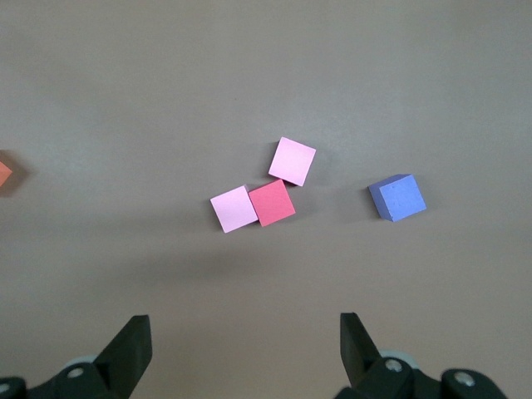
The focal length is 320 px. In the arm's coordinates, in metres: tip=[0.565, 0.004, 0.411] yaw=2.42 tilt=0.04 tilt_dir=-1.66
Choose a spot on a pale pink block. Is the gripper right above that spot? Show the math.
Pale pink block: at (233, 207)
Going straight down, the gripper lands at: (264, 219)
Error right in the image: about -0.048 m
Error up in the image: about 0.021 m
Image right, in the arm's axes = (cos(yaw), sin(yaw)) = (cos(2.42), sin(2.42)) = (-0.751, 0.661)
Image up, in the arm's axes = (-sin(yaw), cos(yaw)) = (-0.661, -0.751)
Move = error right * image right + error up * image up = -0.048 * (-0.751, 0.661) + 0.021 * (-0.661, -0.751) = (0.022, -0.047) m
Target = tip + move = (0.565, 0.004) + (0.022, -0.047) = (0.587, -0.043) m
Distance to move = sqrt(0.022^2 + (-0.047)^2) = 0.052 m
Lined up (within 0.02 m)? 0.052 >= 0.02, so no
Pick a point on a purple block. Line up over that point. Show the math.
Purple block: at (397, 199)
Going straight down, the gripper lands at: (264, 219)
Error right in the image: about 0.214 m
Error up in the image: about 0.030 m
Image right, in the arm's axes = (cos(yaw), sin(yaw)) = (cos(2.42), sin(2.42)) = (-0.751, 0.661)
Image up, in the arm's axes = (-sin(yaw), cos(yaw)) = (-0.661, -0.751)
Move = error right * image right + error up * image up = 0.214 * (-0.751, 0.661) + 0.030 * (-0.661, -0.751) = (-0.181, 0.119) m
Target = tip + move = (0.565, 0.004) + (-0.181, 0.119) = (0.384, 0.123) m
Distance to move = sqrt((-0.181)^2 + 0.119^2) = 0.217 m
Lined up before the move (within 0.02 m)? 0.217 >= 0.02, so no
